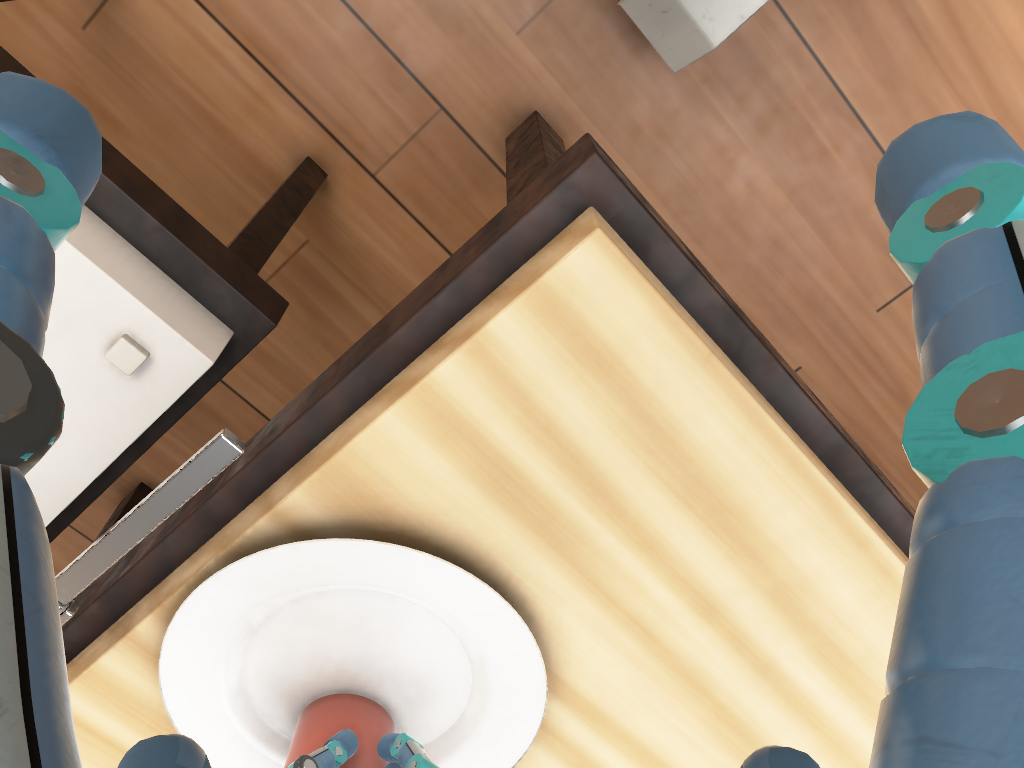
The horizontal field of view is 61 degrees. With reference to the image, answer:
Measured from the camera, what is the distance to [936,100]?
1.126 metres

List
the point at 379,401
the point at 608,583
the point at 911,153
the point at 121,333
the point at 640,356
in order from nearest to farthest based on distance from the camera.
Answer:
the point at 911,153
the point at 640,356
the point at 379,401
the point at 608,583
the point at 121,333

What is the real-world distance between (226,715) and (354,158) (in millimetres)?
786

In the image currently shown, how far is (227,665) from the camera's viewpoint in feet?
1.770

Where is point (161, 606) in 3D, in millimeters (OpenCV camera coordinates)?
(-214, 136, 532)

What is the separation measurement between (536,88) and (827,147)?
39.4 centimetres

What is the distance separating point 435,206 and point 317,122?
0.186m

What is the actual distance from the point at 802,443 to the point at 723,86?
737mm

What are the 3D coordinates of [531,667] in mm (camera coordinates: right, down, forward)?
(12, 174, 535)

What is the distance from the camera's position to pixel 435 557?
19.44 inches

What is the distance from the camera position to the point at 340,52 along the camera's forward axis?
1.091 meters

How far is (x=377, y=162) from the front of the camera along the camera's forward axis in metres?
1.155

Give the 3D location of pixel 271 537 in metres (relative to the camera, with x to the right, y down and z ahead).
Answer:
(-0.141, 0.090, 0.509)

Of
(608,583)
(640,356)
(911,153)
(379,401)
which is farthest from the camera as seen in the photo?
(608,583)

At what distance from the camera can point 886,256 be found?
48.15 inches

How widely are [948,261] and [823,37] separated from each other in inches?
45.36

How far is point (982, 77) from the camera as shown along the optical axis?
1.114m

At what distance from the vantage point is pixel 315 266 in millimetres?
1220

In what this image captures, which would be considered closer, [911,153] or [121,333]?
[911,153]

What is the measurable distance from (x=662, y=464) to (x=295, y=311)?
871mm

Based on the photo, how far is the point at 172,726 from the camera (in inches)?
22.81

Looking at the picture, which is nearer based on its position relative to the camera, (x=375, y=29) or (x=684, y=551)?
(x=684, y=551)

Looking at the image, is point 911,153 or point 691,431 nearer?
point 911,153
